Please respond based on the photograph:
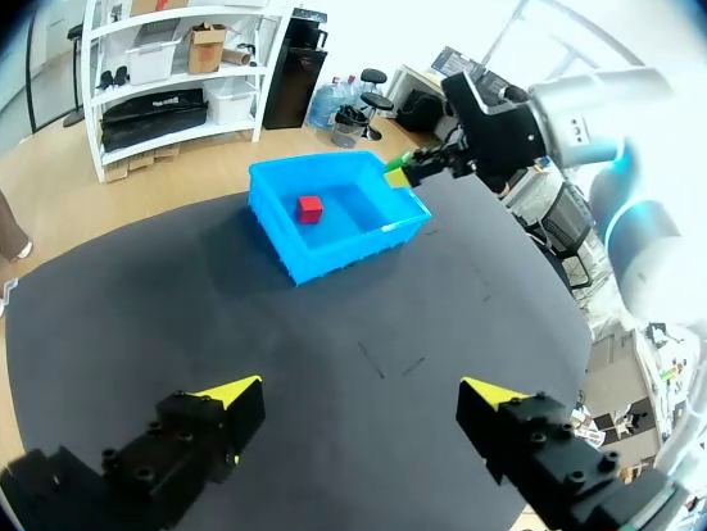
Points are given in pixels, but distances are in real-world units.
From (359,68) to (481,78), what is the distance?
126.0 cm

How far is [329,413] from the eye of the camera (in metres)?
0.252

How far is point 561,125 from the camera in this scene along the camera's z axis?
0.535 feet

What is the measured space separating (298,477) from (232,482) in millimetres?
66

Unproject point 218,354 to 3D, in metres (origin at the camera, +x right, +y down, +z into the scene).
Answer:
(-0.141, 0.091, 0.246)

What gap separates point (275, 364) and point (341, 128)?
6.534 feet

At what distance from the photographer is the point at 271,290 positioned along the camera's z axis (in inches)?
12.38

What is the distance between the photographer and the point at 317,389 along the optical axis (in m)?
0.264

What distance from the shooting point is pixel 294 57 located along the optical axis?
1.369m

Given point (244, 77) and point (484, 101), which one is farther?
point (484, 101)

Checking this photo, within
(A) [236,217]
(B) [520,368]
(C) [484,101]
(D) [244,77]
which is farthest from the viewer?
(C) [484,101]

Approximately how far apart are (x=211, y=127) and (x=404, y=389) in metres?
1.785

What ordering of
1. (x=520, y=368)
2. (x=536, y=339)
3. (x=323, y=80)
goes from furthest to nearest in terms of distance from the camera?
(x=323, y=80)
(x=536, y=339)
(x=520, y=368)

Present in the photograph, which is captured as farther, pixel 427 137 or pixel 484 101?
pixel 427 137

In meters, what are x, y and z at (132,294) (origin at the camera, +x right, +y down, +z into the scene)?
(-0.260, 0.029, 0.238)

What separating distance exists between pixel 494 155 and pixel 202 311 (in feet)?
1.142

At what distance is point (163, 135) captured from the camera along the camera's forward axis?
119.7 cm

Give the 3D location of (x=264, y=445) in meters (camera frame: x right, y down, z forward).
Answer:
(-0.088, 0.172, 0.209)

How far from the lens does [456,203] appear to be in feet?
2.001

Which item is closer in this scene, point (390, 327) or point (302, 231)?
point (390, 327)

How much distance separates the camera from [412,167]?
27.4cm

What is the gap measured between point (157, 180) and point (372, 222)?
57.58 inches

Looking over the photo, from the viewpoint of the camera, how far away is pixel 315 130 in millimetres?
2018
